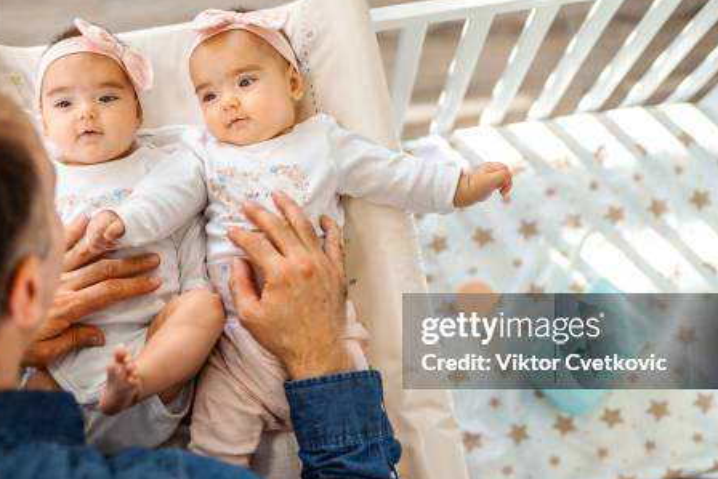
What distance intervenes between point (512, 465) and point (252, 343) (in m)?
0.58

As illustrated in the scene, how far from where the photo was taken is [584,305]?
1.33 metres

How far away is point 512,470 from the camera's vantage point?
4.14 ft

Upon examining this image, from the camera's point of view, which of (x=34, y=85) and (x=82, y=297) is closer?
(x=82, y=297)

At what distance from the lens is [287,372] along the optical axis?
0.90m

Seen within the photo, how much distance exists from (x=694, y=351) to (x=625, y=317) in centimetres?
13

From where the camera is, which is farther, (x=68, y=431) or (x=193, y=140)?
(x=193, y=140)

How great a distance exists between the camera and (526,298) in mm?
1352

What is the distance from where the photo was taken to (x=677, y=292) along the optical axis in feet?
4.44

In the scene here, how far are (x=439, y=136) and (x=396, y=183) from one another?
451mm

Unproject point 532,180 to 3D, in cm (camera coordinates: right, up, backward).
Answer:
(34, 11, -140)

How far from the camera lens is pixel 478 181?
1061mm

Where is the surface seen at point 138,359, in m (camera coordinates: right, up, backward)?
(-0.27, -0.15, -0.85)

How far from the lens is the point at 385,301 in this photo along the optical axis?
0.99 meters

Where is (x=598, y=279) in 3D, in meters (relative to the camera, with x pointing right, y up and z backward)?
(0.45, -0.07, -1.36)

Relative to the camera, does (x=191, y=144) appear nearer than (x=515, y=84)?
Yes

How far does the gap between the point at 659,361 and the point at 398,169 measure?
0.65m

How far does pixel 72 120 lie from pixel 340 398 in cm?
55

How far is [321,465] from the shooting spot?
31.4 inches

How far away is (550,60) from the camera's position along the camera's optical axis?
185 centimetres

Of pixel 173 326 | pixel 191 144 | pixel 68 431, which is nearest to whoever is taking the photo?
pixel 68 431

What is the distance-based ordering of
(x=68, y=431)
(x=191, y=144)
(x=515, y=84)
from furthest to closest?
(x=515, y=84)
(x=191, y=144)
(x=68, y=431)

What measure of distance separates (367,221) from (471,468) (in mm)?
508
